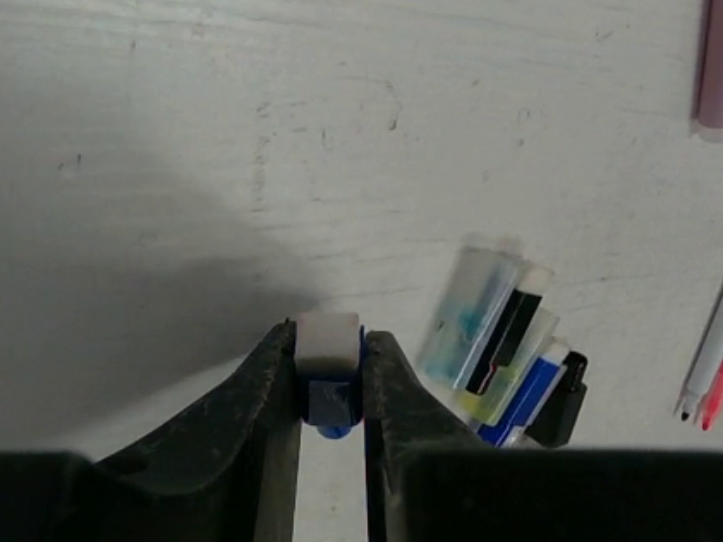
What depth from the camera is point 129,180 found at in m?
0.12

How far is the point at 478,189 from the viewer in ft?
0.57

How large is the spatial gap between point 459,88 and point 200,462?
0.11 metres

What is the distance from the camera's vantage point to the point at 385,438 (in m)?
0.09

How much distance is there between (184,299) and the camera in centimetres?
13.7

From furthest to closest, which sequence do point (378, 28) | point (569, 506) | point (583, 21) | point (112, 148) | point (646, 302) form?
point (646, 302), point (583, 21), point (378, 28), point (112, 148), point (569, 506)

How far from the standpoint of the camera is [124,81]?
113 mm

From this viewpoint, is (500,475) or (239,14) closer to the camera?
(500,475)

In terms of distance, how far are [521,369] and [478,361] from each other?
0.02 metres

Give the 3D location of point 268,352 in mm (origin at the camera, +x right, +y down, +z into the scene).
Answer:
(-17, 15, 125)

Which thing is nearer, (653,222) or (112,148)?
(112,148)

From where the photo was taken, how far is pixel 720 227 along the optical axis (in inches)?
10.29

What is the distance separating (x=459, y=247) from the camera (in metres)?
0.18

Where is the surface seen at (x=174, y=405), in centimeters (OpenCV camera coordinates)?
(-4.1, 2.9, 14.6)

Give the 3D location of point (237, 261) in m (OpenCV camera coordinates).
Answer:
(-0.026, -0.002, 0.141)

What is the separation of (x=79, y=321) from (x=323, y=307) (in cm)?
5.6

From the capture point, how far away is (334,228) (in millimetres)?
152

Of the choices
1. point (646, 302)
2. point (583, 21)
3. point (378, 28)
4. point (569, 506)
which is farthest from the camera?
point (646, 302)

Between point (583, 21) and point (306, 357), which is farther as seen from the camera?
point (583, 21)

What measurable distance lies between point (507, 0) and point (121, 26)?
0.09 metres

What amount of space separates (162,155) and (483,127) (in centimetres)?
8.0

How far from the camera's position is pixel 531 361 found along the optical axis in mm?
202
